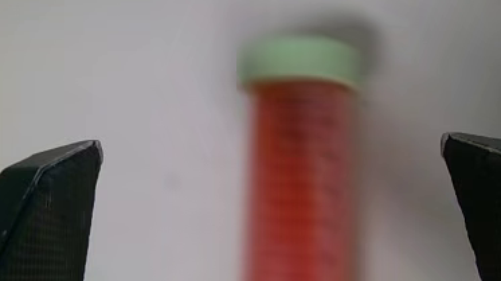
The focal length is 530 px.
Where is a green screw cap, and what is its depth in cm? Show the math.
Location: (294, 55)
Edges: (242, 59), (359, 63)
Size in the image = √((359 − 242)² + (63 − 59)²) = 117 px
Real size ≈ 3.2 cm
Distance from the camera = focal length × real size ÷ size in the image = 530 × 3.2 ÷ 117 = 14.5 cm
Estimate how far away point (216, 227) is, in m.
0.161
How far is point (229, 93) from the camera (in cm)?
16.7
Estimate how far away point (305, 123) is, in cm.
14.2
